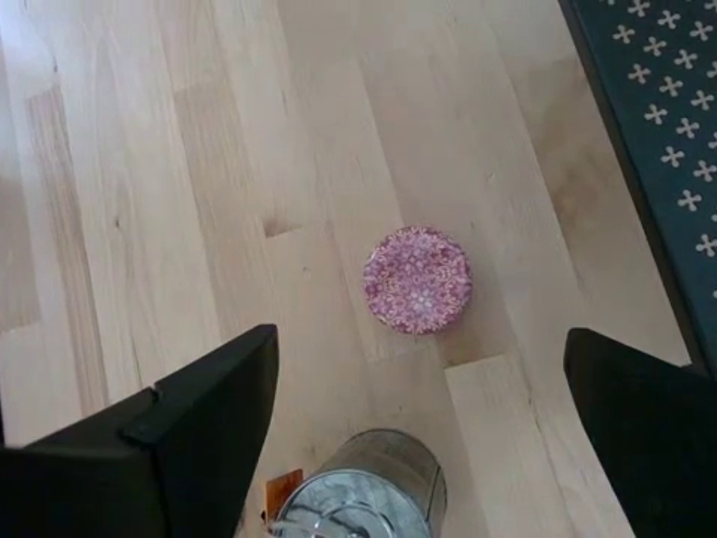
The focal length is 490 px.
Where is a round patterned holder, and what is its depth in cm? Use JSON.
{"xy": [418, 286], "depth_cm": 27.3}
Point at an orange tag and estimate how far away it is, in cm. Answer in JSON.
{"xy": [280, 487], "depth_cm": 23.9}
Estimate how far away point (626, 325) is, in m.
0.286
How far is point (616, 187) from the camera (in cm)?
29.7
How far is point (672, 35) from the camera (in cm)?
17.0
